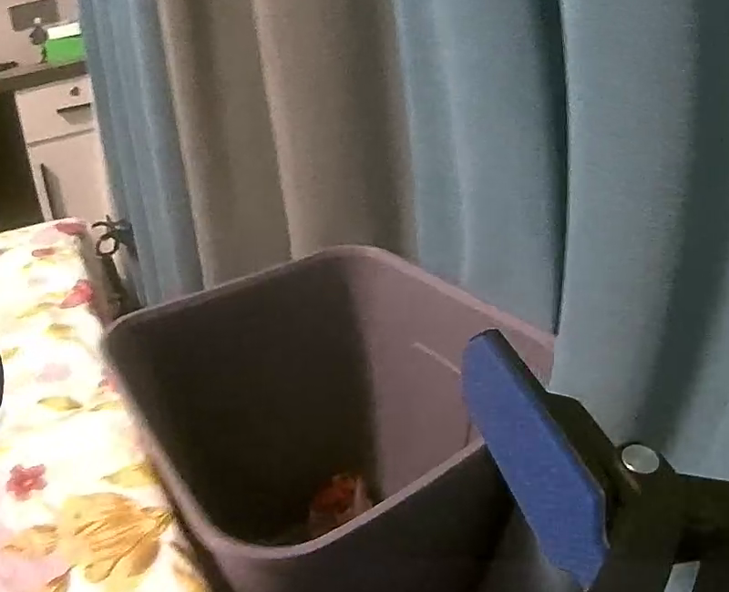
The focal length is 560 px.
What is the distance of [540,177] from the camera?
307 millimetres

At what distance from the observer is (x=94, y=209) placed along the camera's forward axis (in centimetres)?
139.5

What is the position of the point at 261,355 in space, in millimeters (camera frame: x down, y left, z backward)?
(48, 80, -445)

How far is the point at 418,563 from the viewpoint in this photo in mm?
279

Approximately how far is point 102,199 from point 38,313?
1066 mm

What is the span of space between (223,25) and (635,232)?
0.394 m

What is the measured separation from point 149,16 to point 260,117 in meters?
0.192

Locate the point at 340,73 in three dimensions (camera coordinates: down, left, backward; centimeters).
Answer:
(-16.6, 1.4, -40.1)

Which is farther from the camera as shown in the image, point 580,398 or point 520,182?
point 520,182

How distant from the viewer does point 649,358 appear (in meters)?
0.235

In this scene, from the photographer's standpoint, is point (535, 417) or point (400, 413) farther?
point (400, 413)

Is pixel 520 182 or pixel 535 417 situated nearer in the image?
pixel 535 417

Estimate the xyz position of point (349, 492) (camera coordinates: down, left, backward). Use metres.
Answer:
(0.193, 0.007, -0.532)

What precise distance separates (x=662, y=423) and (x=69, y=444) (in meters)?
0.338

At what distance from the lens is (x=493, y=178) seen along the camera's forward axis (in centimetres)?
33.6

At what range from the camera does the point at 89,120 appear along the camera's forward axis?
1.289 m

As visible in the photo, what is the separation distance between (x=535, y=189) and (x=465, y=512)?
181mm

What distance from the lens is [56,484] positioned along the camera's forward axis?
284 millimetres

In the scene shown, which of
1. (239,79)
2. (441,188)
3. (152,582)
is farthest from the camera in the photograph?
(239,79)

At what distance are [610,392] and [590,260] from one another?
0.064 metres

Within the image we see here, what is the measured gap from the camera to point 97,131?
1307 millimetres

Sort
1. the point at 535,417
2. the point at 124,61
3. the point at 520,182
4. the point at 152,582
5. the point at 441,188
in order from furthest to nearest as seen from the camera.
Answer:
1. the point at 124,61
2. the point at 441,188
3. the point at 520,182
4. the point at 152,582
5. the point at 535,417

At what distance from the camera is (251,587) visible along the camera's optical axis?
0.222 metres
